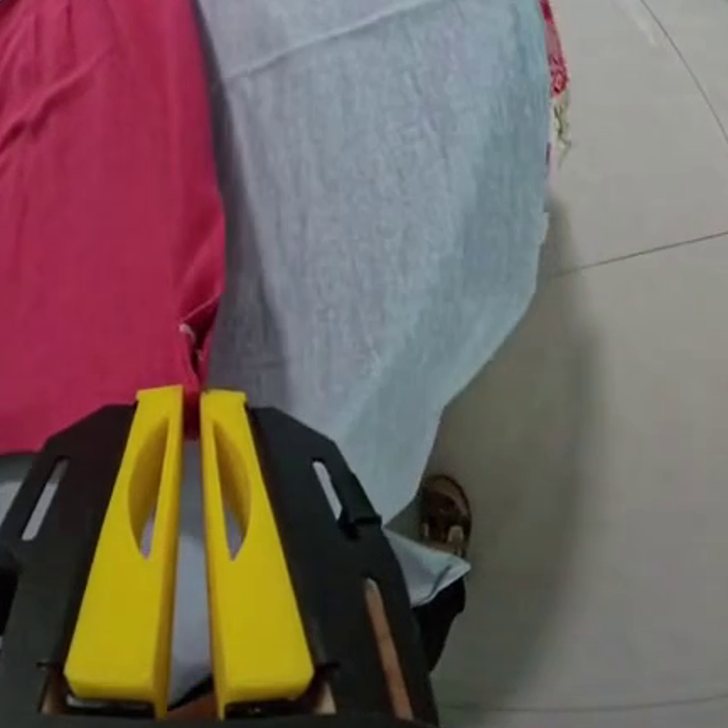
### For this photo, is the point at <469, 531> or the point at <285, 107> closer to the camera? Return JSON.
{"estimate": "point at <285, 107>"}

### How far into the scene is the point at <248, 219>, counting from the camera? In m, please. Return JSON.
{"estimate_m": 0.300}

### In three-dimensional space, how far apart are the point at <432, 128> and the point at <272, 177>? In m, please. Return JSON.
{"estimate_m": 0.108}

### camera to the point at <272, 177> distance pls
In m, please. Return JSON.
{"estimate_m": 0.300}

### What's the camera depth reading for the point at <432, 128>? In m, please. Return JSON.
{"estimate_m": 0.267}

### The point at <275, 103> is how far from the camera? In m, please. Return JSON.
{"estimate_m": 0.303}

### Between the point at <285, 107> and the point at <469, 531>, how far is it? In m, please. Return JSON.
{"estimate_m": 0.874}

